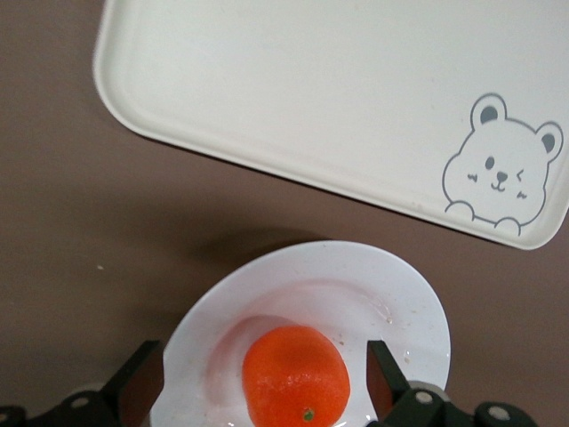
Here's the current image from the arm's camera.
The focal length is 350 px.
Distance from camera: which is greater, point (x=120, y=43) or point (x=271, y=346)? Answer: point (x=271, y=346)
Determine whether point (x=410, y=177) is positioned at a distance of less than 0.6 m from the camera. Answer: yes
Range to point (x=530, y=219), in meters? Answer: around 0.305 m
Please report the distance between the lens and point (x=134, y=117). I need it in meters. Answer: around 0.206 m
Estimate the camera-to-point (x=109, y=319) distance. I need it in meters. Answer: around 0.230 m
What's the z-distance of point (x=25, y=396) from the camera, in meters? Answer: around 0.226 m
